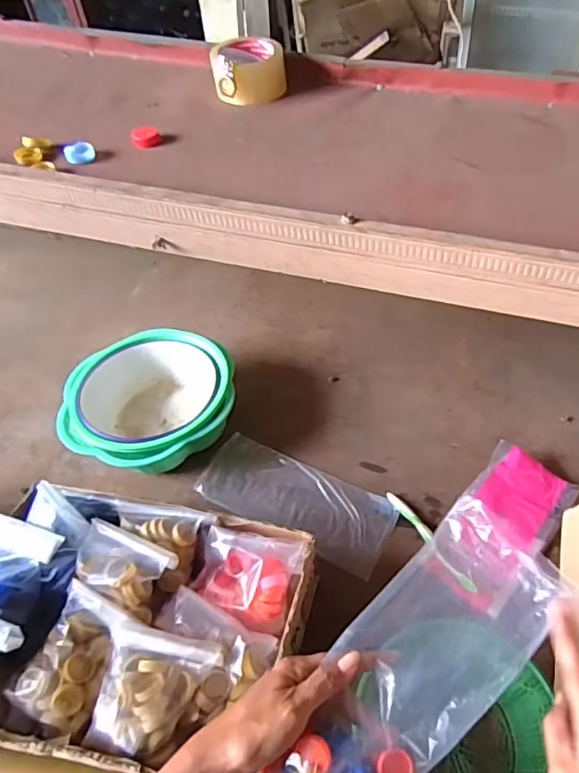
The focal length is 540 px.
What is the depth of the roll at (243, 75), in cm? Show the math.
Edges: (211, 71), (285, 71)
Real span ≈ 10.5 cm
Apparent span = 285 - 211 = 74 px
Depth = focal length · real span / apparent span = 540 · 10.5 / 74 = 76.6 cm
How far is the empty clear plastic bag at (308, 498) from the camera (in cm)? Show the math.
Edges: (211, 459), (384, 545)
Real span ≈ 28.8 cm
Apparent span = √((384 - 211)² + (545 - 459)²) = 193 px
Depth = focal length · real span / apparent span = 540 · 28.8 / 193 = 80.6 cm
